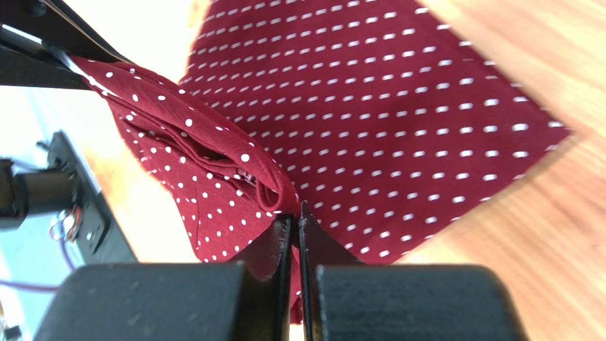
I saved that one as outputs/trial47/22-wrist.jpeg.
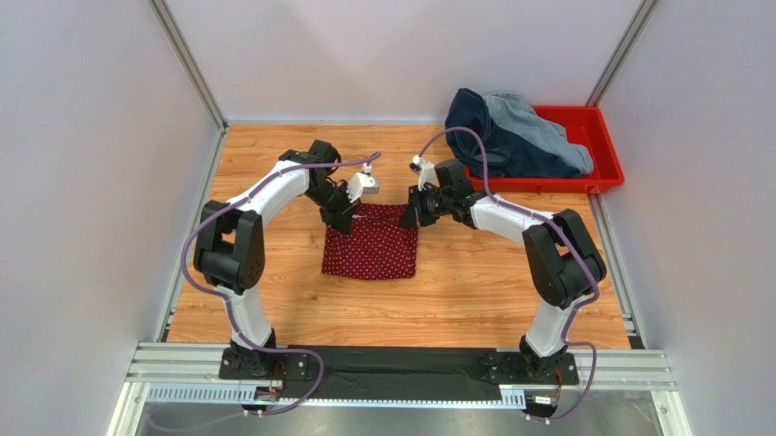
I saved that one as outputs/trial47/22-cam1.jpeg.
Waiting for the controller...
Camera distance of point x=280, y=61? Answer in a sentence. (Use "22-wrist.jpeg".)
From where the picture was taken, point x=280, y=61 is about 236 millimetres away.

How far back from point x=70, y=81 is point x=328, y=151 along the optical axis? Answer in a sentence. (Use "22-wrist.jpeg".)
The depth offset of point x=328, y=151 relative to point x=70, y=81 is 59 millimetres.

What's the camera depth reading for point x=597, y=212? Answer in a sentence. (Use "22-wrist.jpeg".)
From where the picture was taken, point x=597, y=212 is about 145 millimetres away.

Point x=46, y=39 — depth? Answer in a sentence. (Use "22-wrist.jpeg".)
The distance between the camera and point x=46, y=39 comes out to 137 millimetres.

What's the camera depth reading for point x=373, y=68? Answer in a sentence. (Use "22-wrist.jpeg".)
Relative to the camera, point x=373, y=68 sits at a depth of 199 millimetres.

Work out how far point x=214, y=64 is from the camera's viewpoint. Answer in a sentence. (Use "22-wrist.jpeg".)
Seen from the camera, point x=214, y=64 lies at a depth of 269 millimetres.

